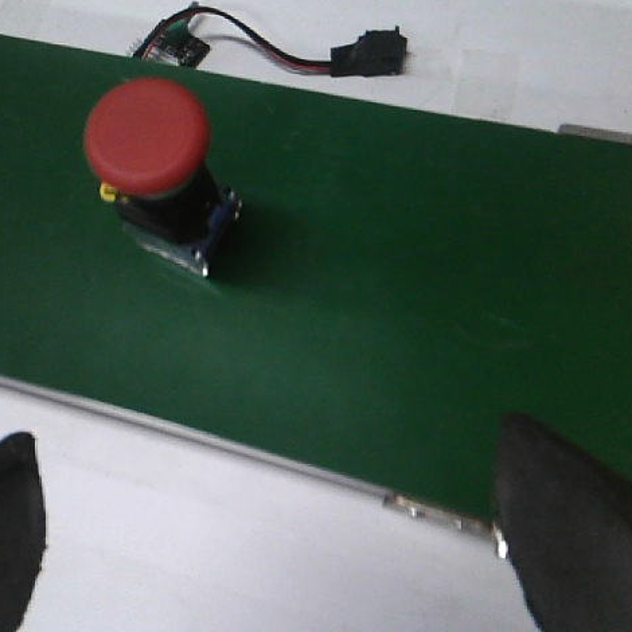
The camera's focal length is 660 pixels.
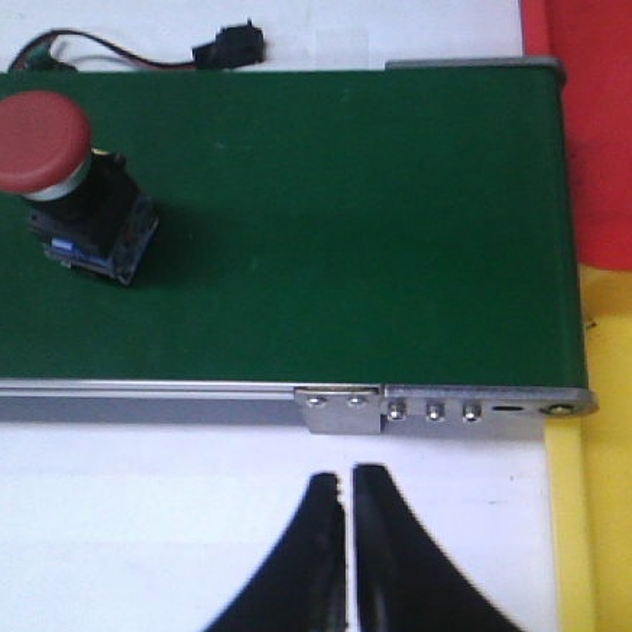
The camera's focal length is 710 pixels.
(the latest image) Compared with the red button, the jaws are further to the right in the image.
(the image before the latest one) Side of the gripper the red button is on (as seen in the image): left
